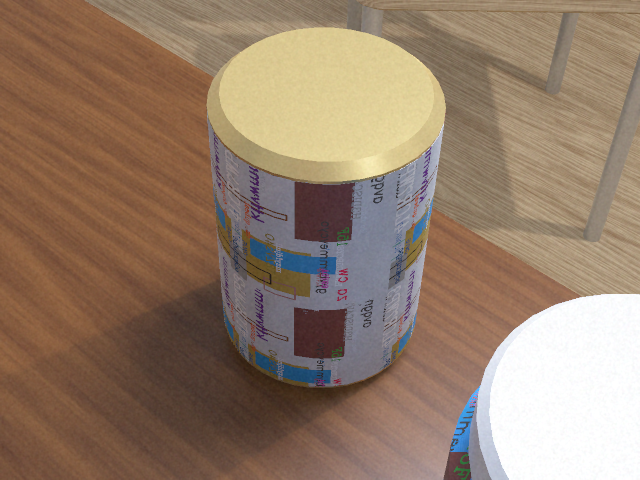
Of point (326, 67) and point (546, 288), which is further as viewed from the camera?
point (546, 288)

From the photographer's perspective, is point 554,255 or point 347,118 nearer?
point 347,118

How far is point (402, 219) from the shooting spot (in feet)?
0.99

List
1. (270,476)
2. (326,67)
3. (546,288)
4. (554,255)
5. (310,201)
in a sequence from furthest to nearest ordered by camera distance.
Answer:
(554,255), (546,288), (270,476), (326,67), (310,201)

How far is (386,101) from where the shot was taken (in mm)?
297

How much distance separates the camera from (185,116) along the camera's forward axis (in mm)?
462

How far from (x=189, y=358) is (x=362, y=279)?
0.09 meters

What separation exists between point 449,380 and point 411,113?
0.11 metres

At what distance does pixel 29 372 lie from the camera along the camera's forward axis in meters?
0.36

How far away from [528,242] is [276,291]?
1.30 metres

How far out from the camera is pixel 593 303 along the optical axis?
0.19 meters

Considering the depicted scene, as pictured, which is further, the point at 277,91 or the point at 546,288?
the point at 546,288

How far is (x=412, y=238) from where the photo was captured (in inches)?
12.41

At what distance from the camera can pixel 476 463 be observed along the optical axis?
0.17 metres

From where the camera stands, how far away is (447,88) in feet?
6.05

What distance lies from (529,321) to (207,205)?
9.92 inches

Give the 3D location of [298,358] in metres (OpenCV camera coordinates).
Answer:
(-0.007, 0.041, 0.341)

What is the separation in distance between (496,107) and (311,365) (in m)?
1.53

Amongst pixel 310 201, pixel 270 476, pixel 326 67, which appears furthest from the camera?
pixel 270 476

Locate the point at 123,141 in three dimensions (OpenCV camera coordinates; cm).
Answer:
(-9.0, -4.5, 44.9)

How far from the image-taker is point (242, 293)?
1.090ft

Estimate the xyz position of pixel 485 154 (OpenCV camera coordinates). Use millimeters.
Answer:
(290, -150, 1719)

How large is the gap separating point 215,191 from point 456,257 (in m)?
0.13
